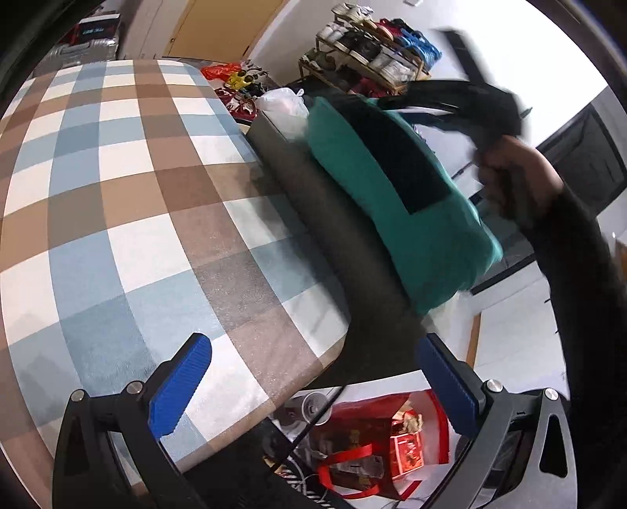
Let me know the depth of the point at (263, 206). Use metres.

0.246 m.

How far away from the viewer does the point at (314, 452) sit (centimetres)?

It's roughly 45.0 cm from the lens.

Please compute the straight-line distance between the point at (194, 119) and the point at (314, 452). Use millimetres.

Approximately 680 mm.

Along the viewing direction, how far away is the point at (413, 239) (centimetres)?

Close to 20.3 cm.

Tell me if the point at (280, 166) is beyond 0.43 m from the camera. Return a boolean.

false

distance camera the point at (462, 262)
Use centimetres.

18.8 cm.

